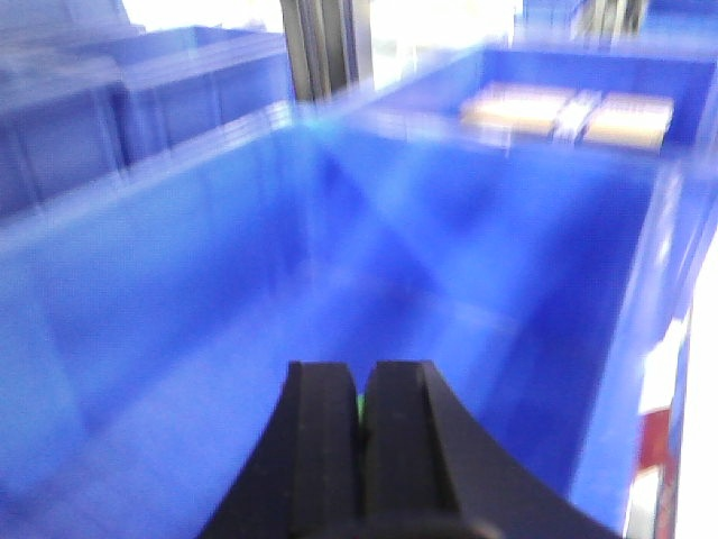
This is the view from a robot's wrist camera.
how far away is the blue bin seen at (226, 282) from the camera in this shot Answer: 18.1 inches
Need depth of pixel (144, 403) from the camera. Answer: 15.8 inches
Distance, pixel (98, 437) to the blue bin seen at (226, 282)? Answer: 5.7 inches
Which object lies further away from the lens, pixel (336, 331) or pixel (98, 437)? Answer: pixel (336, 331)
What's the camera depth reading for pixel (479, 390)? Answer: 16.2 inches
Pixel (511, 484): less than 4 inches from camera? True or false? Answer: true
